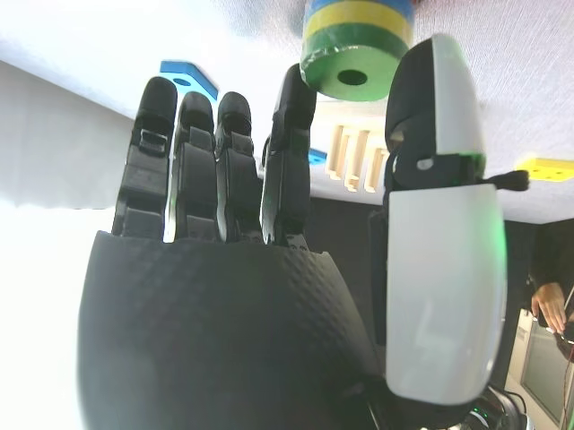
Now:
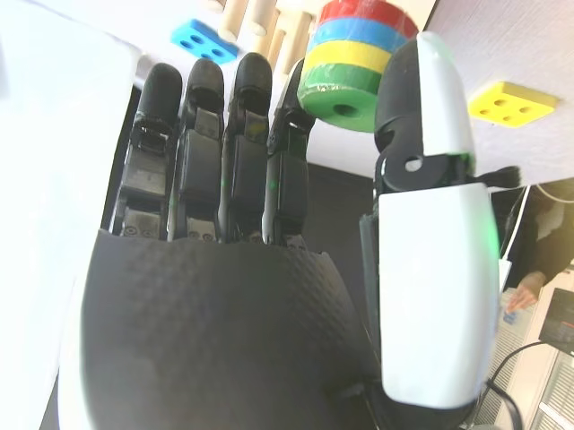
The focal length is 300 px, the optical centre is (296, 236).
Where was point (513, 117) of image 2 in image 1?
[553, 177]
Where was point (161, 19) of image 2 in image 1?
hidden
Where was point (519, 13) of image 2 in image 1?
[526, 132]
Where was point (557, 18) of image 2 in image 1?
[553, 132]
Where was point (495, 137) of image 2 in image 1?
[550, 184]
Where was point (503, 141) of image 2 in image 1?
[559, 186]
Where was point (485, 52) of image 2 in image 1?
[512, 147]
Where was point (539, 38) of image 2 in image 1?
[548, 140]
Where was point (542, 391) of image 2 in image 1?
out of view
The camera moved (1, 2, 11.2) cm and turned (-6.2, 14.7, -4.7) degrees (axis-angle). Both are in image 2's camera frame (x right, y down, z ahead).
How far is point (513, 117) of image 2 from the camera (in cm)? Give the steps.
Same point in image 1: (553, 177)
Lens distortion: too large to triangulate
Depth ≈ 24.1 cm
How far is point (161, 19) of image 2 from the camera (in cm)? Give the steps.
Same point in image 1: hidden, so can't triangulate
Depth ≈ 24.8 cm
